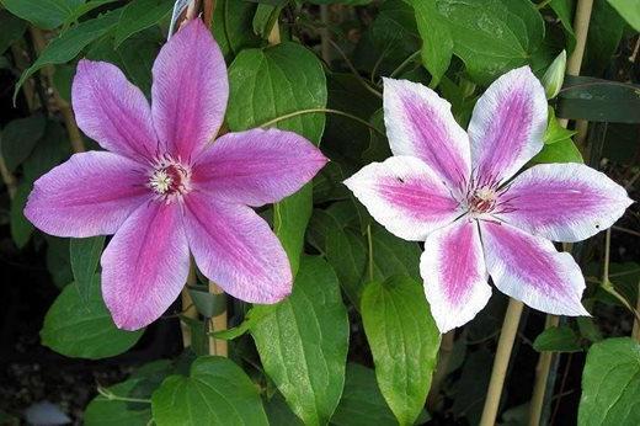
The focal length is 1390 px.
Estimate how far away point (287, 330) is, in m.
0.758
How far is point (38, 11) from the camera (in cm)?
81.1
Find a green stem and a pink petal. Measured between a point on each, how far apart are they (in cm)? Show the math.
Green stem: at (324, 111), depth ≈ 69.0 cm
Pink petal: at (188, 90), depth ≈ 64.6 cm
Difference across the image ≈ 6.3 cm
Depth difference = 69.0 − 64.6 = 4.4 cm
Total distance = √(difference across the image² + depth difference²) = √(6.3² + 4.4²) = 7.7 cm
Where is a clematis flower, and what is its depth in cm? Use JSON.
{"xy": [172, 182], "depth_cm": 66.1}
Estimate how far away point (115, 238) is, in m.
0.662
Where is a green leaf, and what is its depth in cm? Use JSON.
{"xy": [273, 100], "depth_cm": 69.6}
